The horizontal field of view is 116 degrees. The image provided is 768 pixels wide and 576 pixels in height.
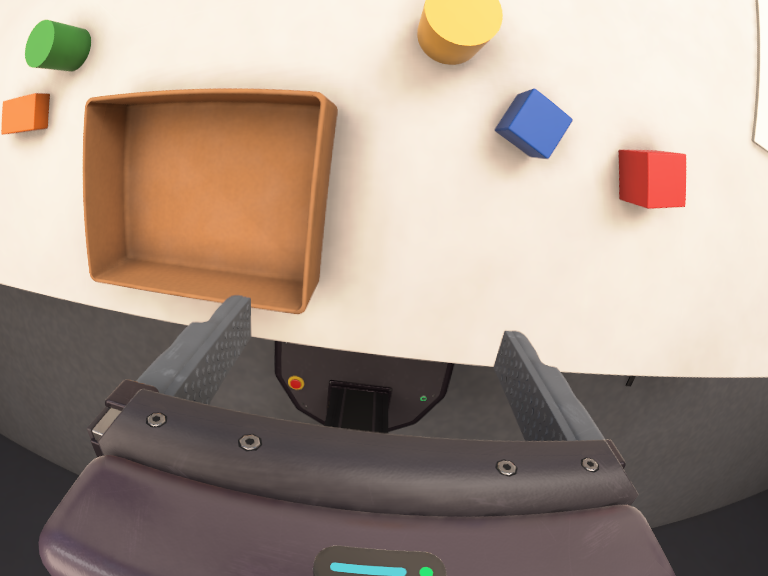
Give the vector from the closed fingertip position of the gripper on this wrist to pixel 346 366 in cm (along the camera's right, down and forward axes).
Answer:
(-10.1, 19.7, 87.0)

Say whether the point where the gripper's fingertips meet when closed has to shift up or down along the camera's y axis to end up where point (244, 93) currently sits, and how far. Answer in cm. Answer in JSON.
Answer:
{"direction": "up", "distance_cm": 18.4}

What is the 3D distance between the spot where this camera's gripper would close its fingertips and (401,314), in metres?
0.274

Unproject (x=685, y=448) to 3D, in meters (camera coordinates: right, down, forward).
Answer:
(1.757, 0.935, 1.578)

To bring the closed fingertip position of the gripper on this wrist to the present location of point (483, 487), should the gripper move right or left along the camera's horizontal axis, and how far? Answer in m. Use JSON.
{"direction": "right", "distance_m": 0.022}

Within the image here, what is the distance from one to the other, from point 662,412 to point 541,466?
2.022 metres

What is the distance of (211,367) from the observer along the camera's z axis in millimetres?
116

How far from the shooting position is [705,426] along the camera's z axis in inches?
60.00

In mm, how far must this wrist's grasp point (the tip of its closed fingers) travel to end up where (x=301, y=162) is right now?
267

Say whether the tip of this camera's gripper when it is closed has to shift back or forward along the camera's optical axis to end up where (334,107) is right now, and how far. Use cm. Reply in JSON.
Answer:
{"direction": "forward", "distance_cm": 16.4}

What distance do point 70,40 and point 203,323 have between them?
45.4 centimetres

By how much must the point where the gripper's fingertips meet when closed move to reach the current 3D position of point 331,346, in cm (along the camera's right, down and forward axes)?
(-6.0, 5.0, 28.8)

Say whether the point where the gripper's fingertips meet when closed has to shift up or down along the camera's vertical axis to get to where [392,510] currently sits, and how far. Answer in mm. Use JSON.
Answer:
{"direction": "down", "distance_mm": 17}

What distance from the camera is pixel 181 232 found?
39.4 cm

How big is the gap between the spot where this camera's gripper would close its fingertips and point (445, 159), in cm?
26.7

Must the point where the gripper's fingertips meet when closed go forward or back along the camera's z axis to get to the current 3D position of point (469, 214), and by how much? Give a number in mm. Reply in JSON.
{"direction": "forward", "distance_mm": 230}

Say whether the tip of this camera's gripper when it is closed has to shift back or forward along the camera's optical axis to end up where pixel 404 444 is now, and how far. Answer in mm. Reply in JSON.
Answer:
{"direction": "back", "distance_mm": 91}

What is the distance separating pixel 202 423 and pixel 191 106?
0.396m

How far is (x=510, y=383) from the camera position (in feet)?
0.475

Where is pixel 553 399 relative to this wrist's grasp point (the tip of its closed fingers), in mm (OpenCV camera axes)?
(60, 17, -49)
